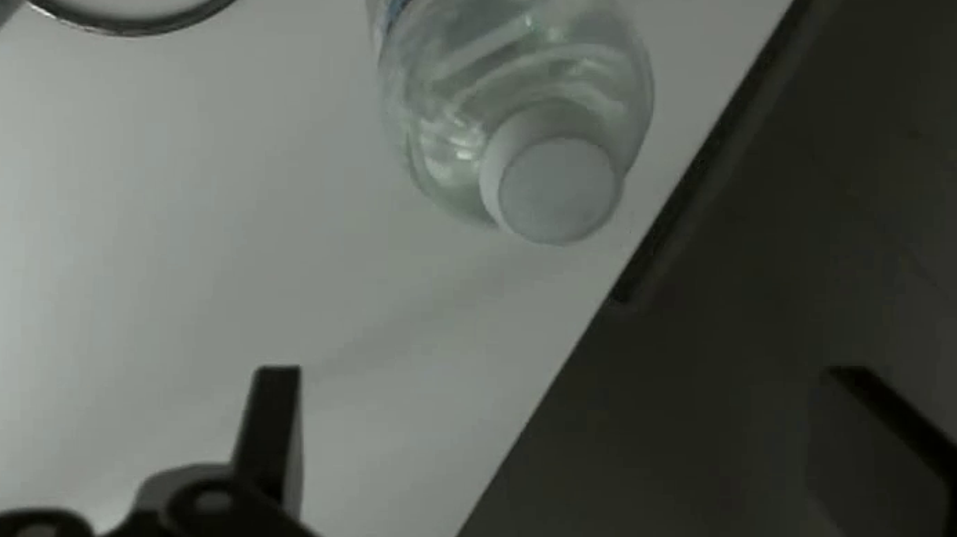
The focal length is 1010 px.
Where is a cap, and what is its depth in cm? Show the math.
Location: (547, 180)
Endpoints: (505, 122), (588, 234)
Size in pixels = √((588 - 505)² + (234 - 122)²) = 139 px
Physical size ≈ 2.8 cm
Distance from the camera = focal length × physical size / size in pixels = 1010 × 2.8 / 139 = 20.3 cm
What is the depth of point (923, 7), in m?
0.904
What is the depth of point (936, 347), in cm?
75.1
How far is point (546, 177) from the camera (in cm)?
19.6
